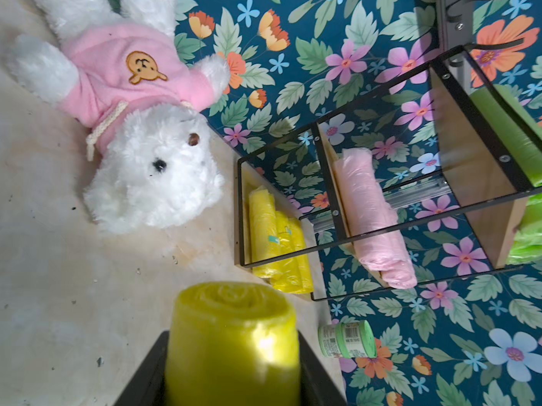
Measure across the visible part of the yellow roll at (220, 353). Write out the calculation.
Physical span ≈ 3.7 cm
Edges: (167, 353), (298, 353)
Span in pixels = 298 − 167 = 131 px
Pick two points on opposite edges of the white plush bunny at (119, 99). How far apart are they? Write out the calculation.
Physical span ≈ 20.8 cm
Edges: (119, 14), (119, 232)
Span in pixels = 232 − 14 = 218 px
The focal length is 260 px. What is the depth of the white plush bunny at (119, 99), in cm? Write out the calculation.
Distance from the camera = focal length × physical span / span in pixels = 260 × 20.8 / 218 = 24.8 cm
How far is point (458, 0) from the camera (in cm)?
34.0
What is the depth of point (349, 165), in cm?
38.0
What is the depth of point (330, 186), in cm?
37.3
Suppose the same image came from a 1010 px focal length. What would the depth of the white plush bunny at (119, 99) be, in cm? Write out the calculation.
Distance from the camera = focal length × physical span / span in pixels = 1010 × 20.8 / 218 = 96.4 cm
